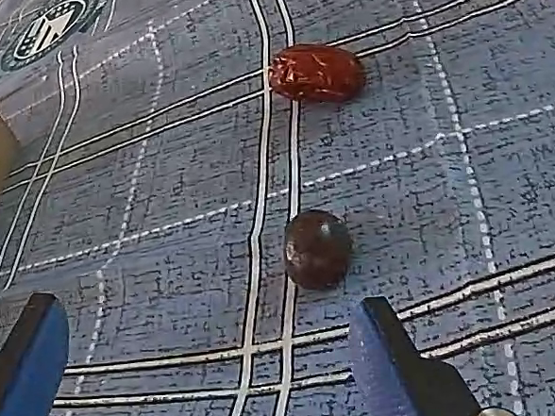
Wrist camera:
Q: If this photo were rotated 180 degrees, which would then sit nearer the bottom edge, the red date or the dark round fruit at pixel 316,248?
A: the red date
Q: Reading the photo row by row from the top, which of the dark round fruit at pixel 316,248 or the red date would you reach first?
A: the red date
